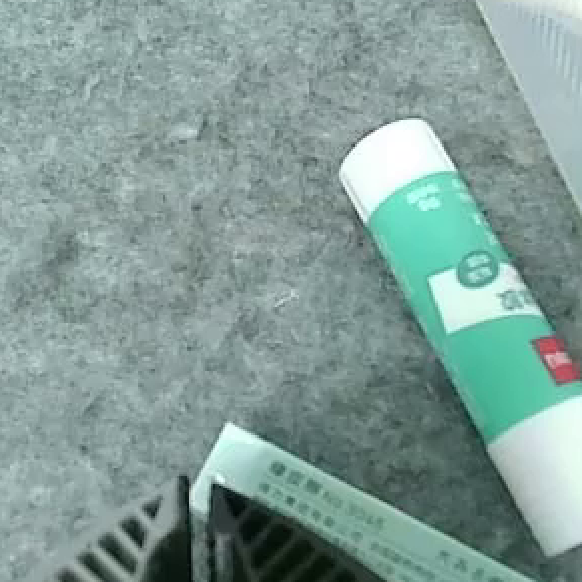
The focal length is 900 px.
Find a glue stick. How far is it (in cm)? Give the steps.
Location: (562, 464)
Opposite edges: (441, 361), (537, 306)
Span in pixels = sqrt((537 - 441)^2 + (361 - 306)^2) = 111 px
Physical span ≈ 1.9 cm
Distance = focal length * physical span / span in pixels = 900 * 1.9 / 111 = 15.4 cm
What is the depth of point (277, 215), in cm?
18.2
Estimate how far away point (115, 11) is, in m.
0.203
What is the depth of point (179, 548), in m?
0.119
